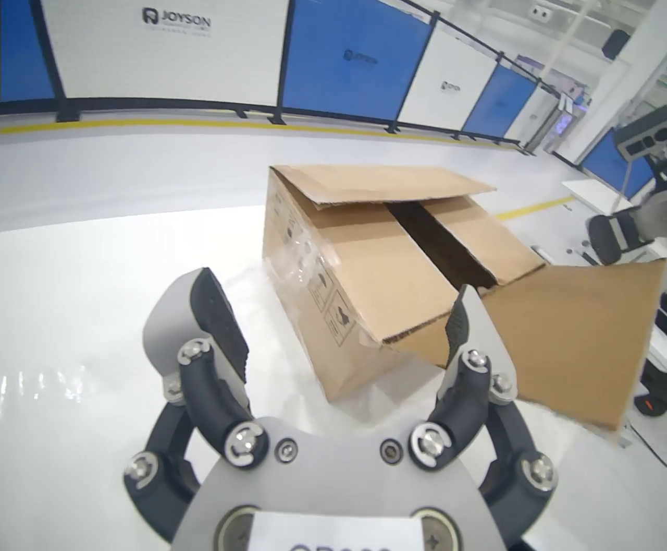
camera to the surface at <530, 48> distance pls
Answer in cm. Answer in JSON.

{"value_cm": 365.4}

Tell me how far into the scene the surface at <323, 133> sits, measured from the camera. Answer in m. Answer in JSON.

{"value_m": 2.334}

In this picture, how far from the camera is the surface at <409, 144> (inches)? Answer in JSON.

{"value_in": 110.7}

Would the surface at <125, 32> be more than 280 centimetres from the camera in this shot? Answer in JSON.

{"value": false}

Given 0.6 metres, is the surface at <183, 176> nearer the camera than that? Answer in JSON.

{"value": false}

